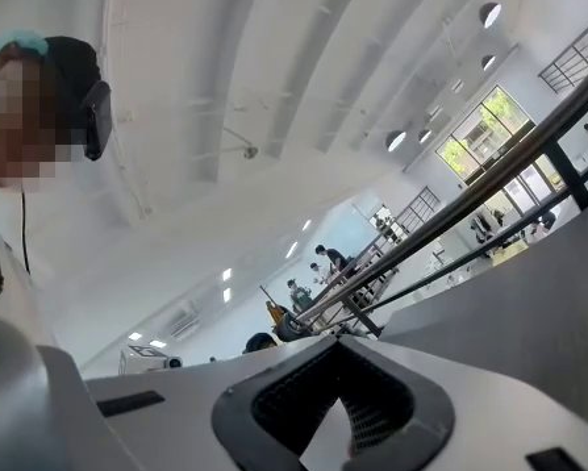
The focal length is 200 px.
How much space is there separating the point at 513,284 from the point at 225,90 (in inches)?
116.80

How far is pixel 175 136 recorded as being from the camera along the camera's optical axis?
7.386ft

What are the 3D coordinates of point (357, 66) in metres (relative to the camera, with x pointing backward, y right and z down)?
(-2.647, 0.904, -2.872)

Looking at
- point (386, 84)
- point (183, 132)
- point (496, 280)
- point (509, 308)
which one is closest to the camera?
point (509, 308)

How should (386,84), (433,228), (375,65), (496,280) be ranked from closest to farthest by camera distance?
(496,280) < (433,228) < (375,65) < (386,84)

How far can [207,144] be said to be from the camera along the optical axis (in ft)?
8.56

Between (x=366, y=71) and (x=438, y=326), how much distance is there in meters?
4.05

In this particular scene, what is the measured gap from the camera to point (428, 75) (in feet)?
10.44

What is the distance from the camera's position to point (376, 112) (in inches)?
149.85

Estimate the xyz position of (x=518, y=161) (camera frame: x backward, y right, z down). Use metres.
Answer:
(-0.361, 0.699, -0.256)

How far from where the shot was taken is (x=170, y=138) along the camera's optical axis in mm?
2232

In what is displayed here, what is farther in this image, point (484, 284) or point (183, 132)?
point (183, 132)

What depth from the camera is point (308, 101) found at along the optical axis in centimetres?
293.3

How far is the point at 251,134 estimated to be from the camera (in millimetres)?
2939

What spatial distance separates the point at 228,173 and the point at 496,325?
3.55m

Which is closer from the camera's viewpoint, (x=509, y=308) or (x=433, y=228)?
(x=509, y=308)

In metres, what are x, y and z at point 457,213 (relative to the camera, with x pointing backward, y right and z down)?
(-0.559, 0.579, -0.085)

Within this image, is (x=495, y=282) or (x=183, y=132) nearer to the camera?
(x=495, y=282)

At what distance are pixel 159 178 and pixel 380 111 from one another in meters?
4.45

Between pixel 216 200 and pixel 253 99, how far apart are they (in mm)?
1647

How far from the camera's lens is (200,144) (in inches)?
100.47

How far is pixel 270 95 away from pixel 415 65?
3215 millimetres

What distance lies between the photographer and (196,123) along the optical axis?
2283mm
